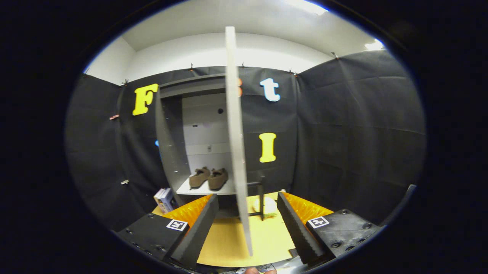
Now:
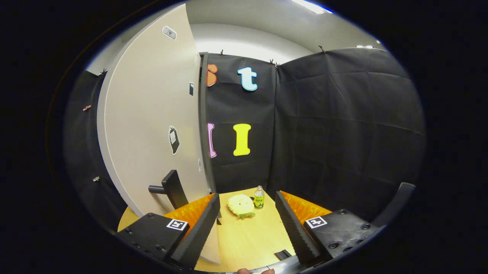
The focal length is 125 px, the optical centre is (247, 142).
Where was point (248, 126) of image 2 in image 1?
[273, 135]
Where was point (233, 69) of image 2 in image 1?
[256, 81]
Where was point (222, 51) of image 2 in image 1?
[243, 64]
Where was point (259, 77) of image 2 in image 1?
[280, 87]
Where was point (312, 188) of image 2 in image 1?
[332, 192]
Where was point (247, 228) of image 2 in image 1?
[269, 227]
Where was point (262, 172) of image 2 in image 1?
[286, 177]
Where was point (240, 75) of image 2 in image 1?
[263, 87]
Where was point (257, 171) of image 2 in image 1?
[282, 177]
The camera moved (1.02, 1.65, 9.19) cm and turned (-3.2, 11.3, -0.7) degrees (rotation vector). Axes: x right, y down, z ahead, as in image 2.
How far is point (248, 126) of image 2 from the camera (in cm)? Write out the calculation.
In image 1: (273, 135)
Lens distortion: small
Without the rotation = (273, 135) rotated by (3.2, -11.3, 0.7) degrees = (248, 128)
Parallax in y = 128 - 126 = 2 px, too small to triangulate
Estimated depth ≈ 109.5 cm
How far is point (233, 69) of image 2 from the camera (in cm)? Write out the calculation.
In image 1: (256, 81)
Lens distortion: too large to triangulate
Estimated depth ≈ 90.8 cm
